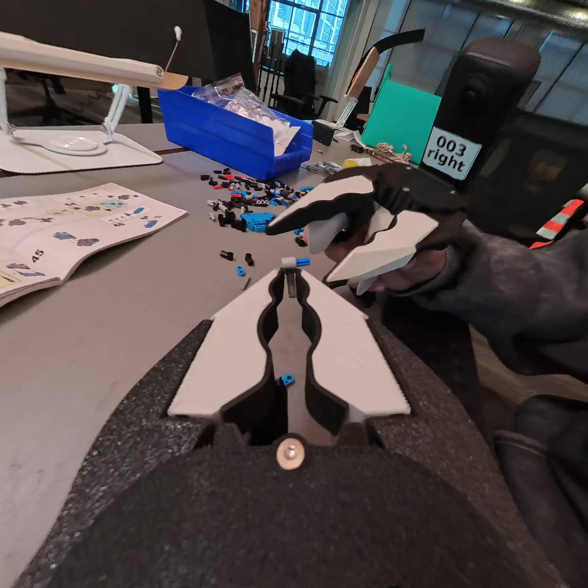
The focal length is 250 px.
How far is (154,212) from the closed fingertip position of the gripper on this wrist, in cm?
28.0

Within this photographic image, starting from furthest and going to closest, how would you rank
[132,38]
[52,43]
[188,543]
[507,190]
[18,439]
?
[507,190] > [132,38] > [52,43] > [18,439] > [188,543]

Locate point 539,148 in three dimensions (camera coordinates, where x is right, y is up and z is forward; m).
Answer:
(1.026, 0.606, 1.032)

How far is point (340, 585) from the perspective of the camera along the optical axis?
0.04 m

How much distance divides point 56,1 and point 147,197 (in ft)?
0.70

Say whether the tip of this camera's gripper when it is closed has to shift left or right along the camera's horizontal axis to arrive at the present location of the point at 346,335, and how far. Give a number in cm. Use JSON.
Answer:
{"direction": "right", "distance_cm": 1.9}

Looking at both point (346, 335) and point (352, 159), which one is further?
point (352, 159)

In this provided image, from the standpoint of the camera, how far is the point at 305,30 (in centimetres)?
496.4

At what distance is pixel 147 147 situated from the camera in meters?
0.51

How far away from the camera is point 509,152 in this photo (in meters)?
1.10

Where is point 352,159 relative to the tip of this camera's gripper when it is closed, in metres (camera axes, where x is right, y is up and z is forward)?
(0.173, 0.385, 0.581)

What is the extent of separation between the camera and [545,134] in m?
1.02

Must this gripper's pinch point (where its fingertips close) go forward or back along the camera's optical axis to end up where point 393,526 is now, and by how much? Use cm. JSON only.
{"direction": "back", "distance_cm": 11.1}

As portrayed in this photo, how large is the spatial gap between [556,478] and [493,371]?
0.12 meters

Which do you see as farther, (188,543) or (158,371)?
(158,371)

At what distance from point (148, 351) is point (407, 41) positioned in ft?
5.93

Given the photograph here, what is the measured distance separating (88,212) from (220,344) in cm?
32.2

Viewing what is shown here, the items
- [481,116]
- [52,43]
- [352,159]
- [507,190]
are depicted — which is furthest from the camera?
[507,190]

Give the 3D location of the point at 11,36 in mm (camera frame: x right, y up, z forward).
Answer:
(-289, 263, 252)

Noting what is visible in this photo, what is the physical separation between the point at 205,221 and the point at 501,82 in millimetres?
327

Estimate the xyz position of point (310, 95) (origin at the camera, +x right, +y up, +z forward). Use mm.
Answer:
(181, 2234, 2780)

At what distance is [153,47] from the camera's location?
14.39 inches

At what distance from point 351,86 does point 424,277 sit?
1480mm

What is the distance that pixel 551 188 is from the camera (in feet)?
3.31

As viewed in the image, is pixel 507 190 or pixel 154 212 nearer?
pixel 154 212

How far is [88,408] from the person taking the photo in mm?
158

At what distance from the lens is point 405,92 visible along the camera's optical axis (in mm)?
1098
